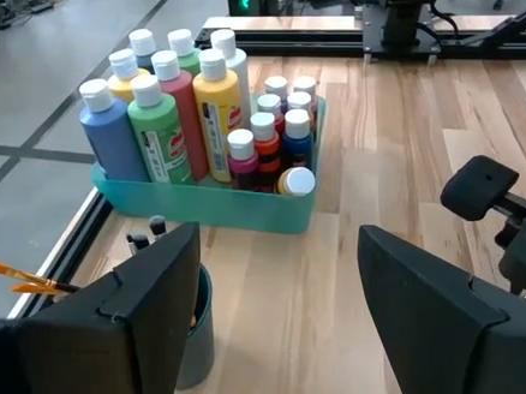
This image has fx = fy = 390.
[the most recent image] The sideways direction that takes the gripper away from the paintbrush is right.
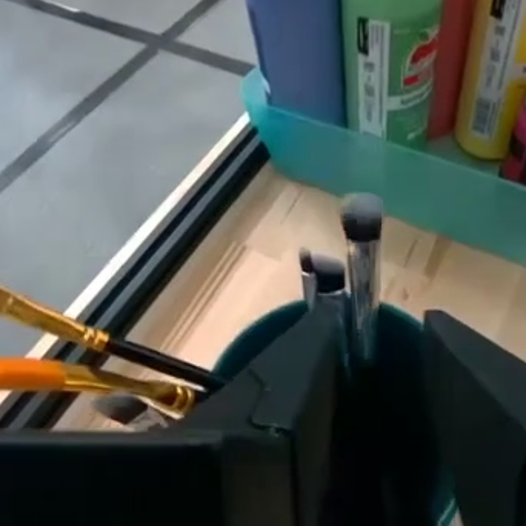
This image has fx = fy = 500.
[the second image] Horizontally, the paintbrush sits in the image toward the left.
